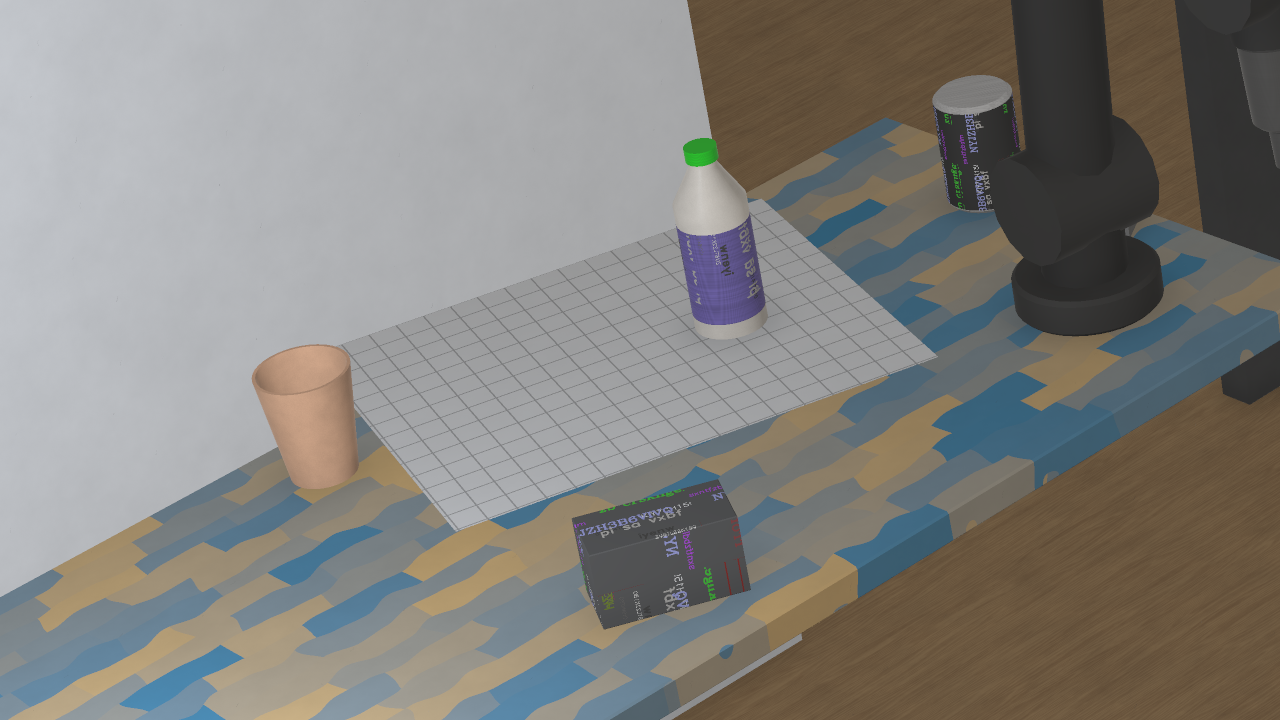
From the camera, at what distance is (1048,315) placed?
3.95 metres

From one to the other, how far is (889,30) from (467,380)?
232.7cm

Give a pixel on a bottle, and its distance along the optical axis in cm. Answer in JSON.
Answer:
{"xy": [718, 247], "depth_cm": 401.2}

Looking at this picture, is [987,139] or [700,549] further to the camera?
[987,139]

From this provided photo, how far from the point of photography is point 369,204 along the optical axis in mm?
4410

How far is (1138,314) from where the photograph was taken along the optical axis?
395.3cm

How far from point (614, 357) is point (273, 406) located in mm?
338

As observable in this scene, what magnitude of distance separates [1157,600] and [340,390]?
4.359 ft

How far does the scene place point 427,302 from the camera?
4492 mm

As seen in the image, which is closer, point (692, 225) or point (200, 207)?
point (692, 225)

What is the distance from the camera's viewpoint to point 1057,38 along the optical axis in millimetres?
3830

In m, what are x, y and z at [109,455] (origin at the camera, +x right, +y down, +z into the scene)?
(-0.505, 0.091, 4.295)

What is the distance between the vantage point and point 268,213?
433.4 centimetres

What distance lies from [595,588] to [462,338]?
551 mm

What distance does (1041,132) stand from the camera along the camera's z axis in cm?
388.9

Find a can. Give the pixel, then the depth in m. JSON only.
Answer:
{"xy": [974, 137], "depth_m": 4.143}

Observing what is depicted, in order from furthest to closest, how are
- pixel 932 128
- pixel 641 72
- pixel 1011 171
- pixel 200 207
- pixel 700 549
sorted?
pixel 932 128 → pixel 641 72 → pixel 200 207 → pixel 1011 171 → pixel 700 549

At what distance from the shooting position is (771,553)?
3727 mm

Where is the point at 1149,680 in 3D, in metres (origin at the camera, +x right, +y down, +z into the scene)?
(0.541, 0.340, 4.790)
